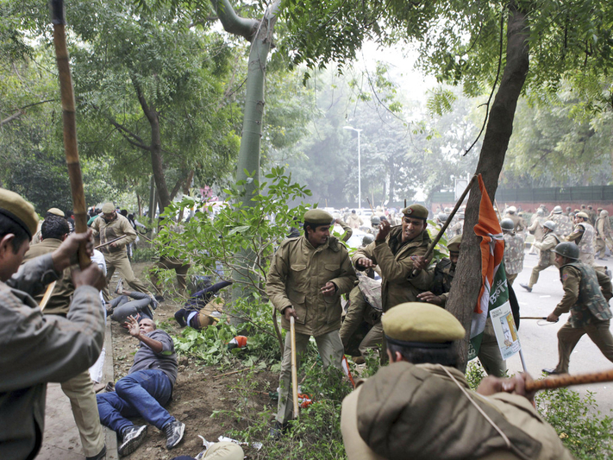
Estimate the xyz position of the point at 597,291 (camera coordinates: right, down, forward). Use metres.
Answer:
(3.15, 0.67, 4.50)

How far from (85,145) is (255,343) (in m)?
8.29

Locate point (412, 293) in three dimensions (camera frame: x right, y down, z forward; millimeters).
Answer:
(988, 588, 3809)

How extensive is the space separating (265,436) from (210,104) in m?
7.90

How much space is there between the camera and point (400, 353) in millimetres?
1575

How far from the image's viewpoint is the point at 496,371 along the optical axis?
3.83 metres

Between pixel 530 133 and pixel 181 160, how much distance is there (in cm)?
1827

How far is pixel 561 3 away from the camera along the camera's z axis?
2904 mm

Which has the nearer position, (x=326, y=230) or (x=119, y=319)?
(x=326, y=230)

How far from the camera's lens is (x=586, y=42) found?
3318 mm

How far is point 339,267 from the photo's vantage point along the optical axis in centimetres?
386

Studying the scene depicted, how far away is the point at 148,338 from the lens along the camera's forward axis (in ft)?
13.1

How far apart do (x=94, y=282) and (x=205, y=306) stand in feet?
14.3

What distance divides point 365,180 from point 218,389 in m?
44.3

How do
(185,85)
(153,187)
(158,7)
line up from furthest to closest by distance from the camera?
1. (153,187)
2. (185,85)
3. (158,7)

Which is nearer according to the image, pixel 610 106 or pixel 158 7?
pixel 610 106

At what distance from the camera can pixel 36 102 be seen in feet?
32.2

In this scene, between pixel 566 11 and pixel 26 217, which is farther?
pixel 566 11

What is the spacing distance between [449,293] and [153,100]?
7715 mm

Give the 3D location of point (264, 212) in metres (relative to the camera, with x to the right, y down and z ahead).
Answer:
(-0.47, -0.19, 4.45)

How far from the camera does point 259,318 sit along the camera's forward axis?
16.9 ft

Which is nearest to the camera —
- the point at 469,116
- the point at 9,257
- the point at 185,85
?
the point at 9,257

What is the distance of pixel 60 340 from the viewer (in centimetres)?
135
